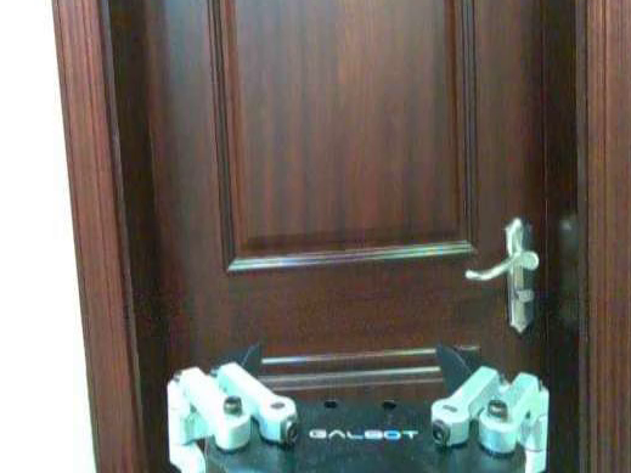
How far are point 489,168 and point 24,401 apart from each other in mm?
799

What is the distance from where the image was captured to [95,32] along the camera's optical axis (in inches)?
23.16

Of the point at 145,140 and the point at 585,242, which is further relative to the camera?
the point at 145,140

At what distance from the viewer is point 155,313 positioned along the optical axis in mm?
679

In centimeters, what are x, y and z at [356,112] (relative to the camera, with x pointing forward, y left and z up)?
(67.1, -7.2, 16.0)

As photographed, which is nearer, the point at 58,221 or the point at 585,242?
the point at 585,242

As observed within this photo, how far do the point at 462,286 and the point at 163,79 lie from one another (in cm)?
58.0

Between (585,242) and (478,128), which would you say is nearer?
(585,242)

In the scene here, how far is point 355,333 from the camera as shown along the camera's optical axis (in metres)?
0.69

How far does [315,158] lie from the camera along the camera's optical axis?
2.242 ft

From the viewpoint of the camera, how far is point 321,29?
66.7cm

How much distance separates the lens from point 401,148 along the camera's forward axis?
0.67 meters

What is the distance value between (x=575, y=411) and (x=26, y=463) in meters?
0.85

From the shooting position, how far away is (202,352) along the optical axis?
2.355 ft

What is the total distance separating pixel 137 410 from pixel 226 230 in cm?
25.4

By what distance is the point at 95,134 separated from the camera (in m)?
0.60

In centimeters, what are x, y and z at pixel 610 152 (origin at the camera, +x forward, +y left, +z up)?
(53.0, -41.3, 8.8)

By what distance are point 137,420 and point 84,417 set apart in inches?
3.28

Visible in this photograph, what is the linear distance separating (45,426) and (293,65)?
587 millimetres

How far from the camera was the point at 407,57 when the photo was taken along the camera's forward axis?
25.86 inches

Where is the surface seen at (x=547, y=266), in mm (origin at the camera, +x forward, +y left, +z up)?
(641, -387, -38)
